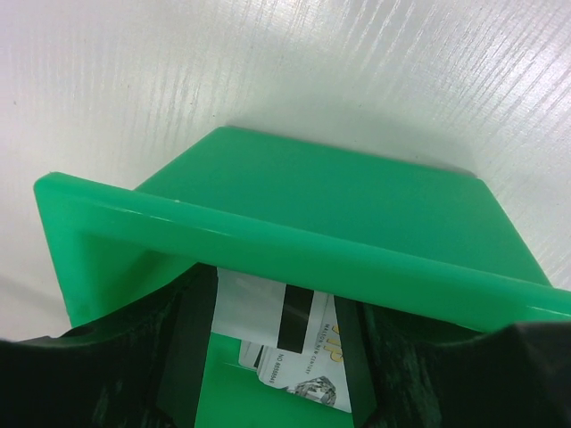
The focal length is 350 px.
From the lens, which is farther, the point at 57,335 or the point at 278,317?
the point at 57,335

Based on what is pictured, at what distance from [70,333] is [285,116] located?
0.310 ft

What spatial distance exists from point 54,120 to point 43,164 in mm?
26

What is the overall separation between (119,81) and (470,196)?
0.441ft

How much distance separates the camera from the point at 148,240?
77 mm

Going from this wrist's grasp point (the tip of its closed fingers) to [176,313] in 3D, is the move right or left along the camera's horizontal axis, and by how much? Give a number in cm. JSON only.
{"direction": "left", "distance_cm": 2.5}

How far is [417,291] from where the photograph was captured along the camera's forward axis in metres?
0.072

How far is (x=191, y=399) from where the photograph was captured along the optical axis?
11.0 cm

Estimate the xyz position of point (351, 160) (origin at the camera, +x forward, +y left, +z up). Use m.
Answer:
(0.123, -0.022, 0.020)

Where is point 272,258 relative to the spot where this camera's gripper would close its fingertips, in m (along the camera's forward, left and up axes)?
(-0.075, -0.003, 0.011)

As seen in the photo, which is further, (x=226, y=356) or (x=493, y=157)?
(x=226, y=356)

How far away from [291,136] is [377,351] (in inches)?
3.29

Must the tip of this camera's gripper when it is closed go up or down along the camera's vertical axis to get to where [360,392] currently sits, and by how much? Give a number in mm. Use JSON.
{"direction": "down", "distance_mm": 29}

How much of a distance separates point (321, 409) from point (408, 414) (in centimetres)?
15.2

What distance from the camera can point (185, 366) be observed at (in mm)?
104

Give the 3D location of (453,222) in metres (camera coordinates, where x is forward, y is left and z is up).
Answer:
(0.097, -0.046, -0.002)

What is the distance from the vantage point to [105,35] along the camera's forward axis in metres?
0.127

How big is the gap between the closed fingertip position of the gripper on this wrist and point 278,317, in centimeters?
3.6

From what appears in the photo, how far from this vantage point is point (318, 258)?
7.2 cm

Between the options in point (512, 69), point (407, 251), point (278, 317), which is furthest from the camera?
point (278, 317)

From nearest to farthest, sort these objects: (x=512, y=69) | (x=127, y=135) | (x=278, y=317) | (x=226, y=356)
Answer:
(x=512, y=69)
(x=127, y=135)
(x=278, y=317)
(x=226, y=356)

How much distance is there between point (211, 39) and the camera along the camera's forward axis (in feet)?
0.396

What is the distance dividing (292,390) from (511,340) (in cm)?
18.2

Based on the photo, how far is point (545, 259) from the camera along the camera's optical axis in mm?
137

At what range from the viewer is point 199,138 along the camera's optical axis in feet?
0.463

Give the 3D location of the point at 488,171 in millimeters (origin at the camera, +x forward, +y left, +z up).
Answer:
(125, -72, 16)

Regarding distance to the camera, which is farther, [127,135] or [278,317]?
[278,317]
